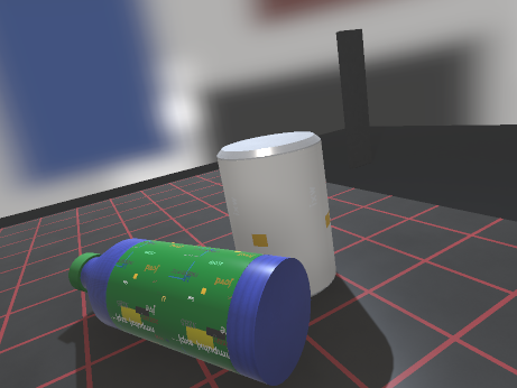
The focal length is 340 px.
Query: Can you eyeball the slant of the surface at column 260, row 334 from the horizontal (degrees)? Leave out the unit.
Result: 90
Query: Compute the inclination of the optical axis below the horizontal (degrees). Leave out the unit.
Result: 16
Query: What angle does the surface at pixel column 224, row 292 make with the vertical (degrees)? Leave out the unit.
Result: 52
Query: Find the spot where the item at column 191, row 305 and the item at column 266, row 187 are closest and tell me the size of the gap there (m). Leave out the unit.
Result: 0.013
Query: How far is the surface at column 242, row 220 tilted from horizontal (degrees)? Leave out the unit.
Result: 90
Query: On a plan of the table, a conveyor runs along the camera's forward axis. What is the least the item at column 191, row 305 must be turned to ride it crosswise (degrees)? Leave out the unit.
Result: 31
